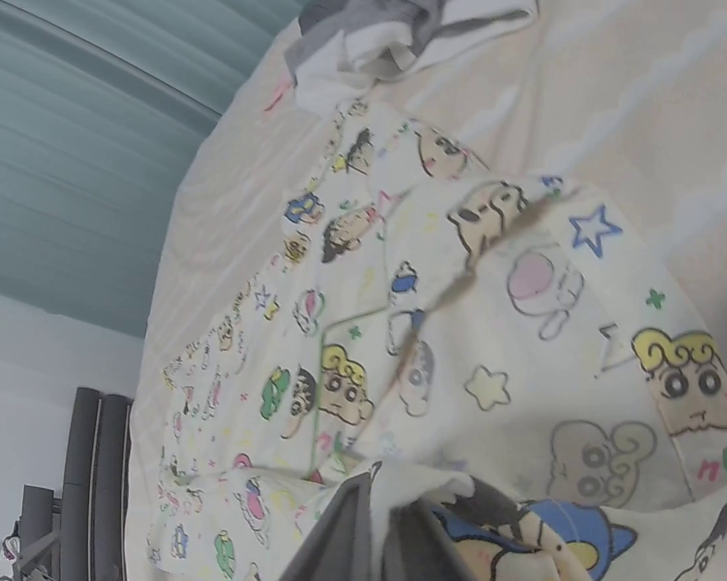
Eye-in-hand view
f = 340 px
So is point (x=654, y=502) further from the camera than 210 mm, would you say?
no
Let me know whether point (x=144, y=318) is farther from the camera than 3600 mm.
no
distance camera point (x=532, y=273)
Answer in millimeters. No need to be exact. Use a full sentence.
The distance between the camera and point (x=532, y=273) comes out to 147 mm.
What is the true 3D distance from point (x=72, y=289) to point (x=233, y=151) (millimeters)? No need to be exact. Use a full sentence.
The segment joining point (x=72, y=289) and point (x=233, y=151) has a length of 1832 mm.
Tell me how far it is between point (x=580, y=179) and point (x=609, y=371). Answer in millimeters. No need to be exact. Use a full sentence.
The straight-line distance between point (x=580, y=179) and point (x=609, y=371) is 100 mm.
Say whether point (x=609, y=371) sits closer to the lens than point (x=580, y=179) does.
yes
From point (x=654, y=502), how far is point (x=144, y=318) (millimeters)? No need to be exact. Use a full sentence.
The direct distance between point (x=654, y=502) and point (x=144, y=318) works out to 2609 mm.
